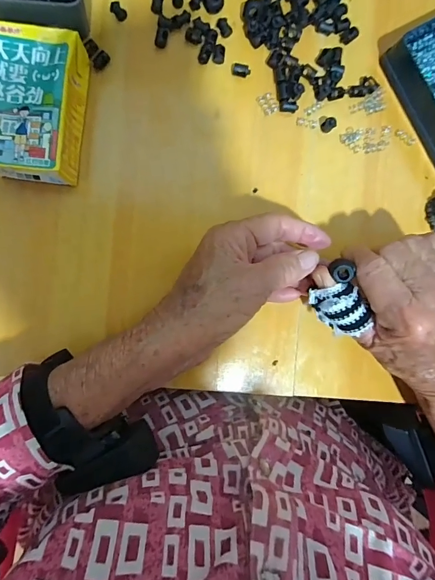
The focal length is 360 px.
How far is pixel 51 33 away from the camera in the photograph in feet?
0.81

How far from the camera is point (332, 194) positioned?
0.31 m

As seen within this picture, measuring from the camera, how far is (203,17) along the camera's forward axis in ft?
0.96

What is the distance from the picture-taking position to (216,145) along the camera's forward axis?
0.995ft

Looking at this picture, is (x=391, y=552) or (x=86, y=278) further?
(x=86, y=278)

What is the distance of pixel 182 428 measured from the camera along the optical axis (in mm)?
296

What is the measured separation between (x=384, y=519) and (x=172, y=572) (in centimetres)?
14.2

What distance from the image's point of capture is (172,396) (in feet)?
1.10

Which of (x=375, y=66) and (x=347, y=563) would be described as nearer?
(x=347, y=563)

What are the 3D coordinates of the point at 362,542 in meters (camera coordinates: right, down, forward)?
(0.085, 0.148, 0.228)

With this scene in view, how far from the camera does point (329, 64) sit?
0.30m

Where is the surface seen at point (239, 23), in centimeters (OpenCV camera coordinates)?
(1.9, -23.0, 29.8)

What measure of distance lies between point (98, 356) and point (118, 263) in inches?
4.06

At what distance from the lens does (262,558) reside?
20.4cm

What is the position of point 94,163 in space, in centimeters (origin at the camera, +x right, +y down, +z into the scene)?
(-10.4, -10.7, 29.2)

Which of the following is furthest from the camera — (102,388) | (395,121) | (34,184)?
(395,121)

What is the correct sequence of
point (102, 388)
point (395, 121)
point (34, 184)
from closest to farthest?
point (102, 388)
point (34, 184)
point (395, 121)

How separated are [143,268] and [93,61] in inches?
6.99

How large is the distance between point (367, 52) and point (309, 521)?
36.5cm

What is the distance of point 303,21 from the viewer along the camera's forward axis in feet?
0.98

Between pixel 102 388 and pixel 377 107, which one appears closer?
pixel 102 388

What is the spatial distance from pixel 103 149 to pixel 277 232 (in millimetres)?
163

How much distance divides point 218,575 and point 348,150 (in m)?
0.31
